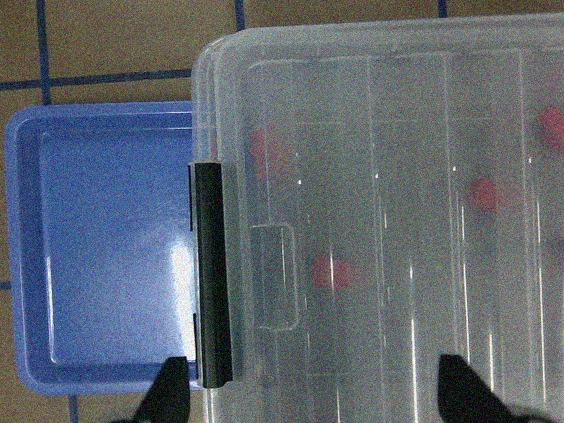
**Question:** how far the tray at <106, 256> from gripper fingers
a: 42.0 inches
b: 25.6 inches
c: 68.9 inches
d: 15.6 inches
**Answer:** d

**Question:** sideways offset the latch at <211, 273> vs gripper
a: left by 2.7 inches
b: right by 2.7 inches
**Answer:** a

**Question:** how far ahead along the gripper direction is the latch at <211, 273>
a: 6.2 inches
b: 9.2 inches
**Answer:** a

